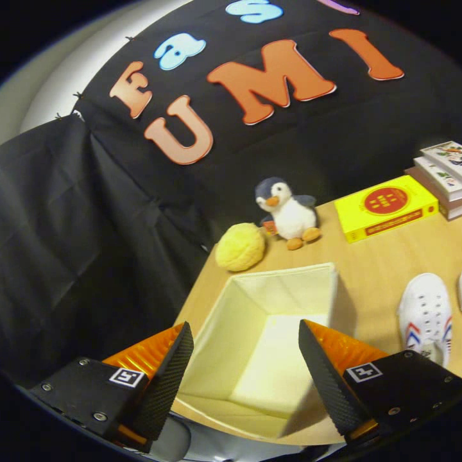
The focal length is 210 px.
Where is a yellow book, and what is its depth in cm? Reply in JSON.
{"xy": [385, 206], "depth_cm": 44.0}
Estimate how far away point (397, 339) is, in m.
0.226
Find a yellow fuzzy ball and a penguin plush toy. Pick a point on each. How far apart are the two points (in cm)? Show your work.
Yellow fuzzy ball: at (240, 247), depth ~ 59.5 cm
Penguin plush toy: at (288, 212), depth ~ 56.0 cm
Offset in the image plane ~ 16.9 cm
Depth offset = 59.5 - 56.0 = 3.5 cm
Straight-line distance = sqrt(offset in the image plane**2 + depth offset**2) = sqrt(16.9**2 + 3.5**2) = 17.3 cm
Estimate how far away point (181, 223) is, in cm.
107.8
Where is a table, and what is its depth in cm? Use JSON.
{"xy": [383, 269], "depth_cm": 35.8}
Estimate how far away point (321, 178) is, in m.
0.710
